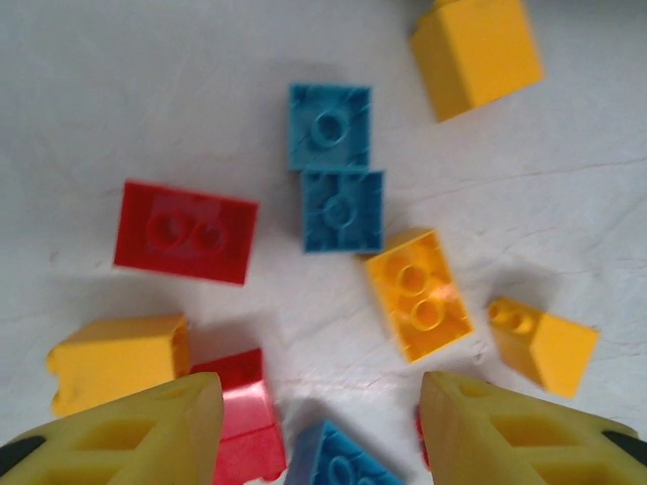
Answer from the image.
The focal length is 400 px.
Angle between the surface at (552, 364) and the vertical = 86 deg
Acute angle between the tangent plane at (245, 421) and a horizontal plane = 1 deg
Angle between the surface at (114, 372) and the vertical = 89 deg
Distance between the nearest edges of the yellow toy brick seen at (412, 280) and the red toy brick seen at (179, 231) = 4.5cm
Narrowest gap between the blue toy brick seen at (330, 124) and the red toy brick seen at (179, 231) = 1.9cm
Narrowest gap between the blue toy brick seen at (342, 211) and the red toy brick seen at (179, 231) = 1.7cm
